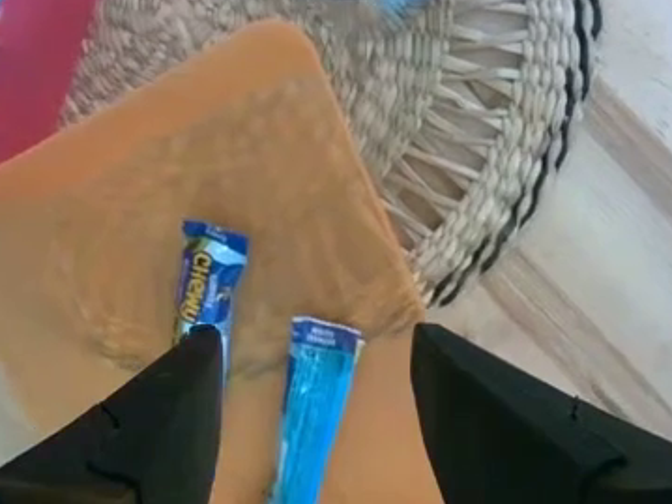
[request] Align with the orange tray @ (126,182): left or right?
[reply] left
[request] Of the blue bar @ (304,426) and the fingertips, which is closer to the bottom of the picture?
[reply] the blue bar @ (304,426)
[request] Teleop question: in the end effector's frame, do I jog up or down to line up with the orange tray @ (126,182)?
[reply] down
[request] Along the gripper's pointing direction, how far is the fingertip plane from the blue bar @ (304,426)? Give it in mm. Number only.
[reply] 148
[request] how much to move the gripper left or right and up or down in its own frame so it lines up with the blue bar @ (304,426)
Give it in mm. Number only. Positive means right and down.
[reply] (5, 124)
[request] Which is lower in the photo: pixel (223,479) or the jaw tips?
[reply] pixel (223,479)
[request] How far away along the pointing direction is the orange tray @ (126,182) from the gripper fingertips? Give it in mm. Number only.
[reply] 218
